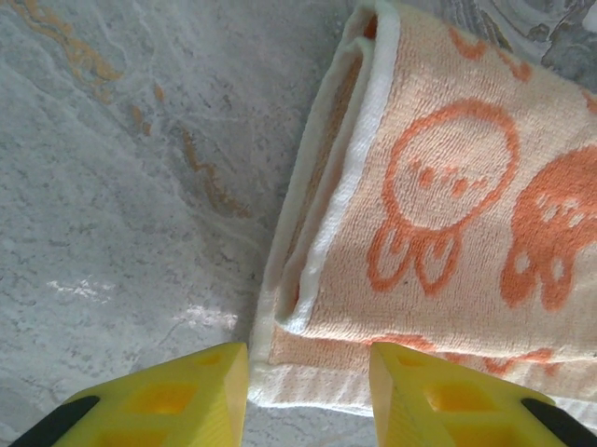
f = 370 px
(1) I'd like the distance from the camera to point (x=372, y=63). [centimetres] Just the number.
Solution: 9.4
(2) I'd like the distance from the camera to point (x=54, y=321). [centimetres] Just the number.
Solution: 11.0
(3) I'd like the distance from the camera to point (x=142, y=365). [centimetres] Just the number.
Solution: 12.1
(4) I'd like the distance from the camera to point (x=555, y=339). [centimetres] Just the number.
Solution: 14.7
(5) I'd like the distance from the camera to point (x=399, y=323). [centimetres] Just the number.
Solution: 12.1
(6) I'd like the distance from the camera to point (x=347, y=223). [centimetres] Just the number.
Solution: 10.7
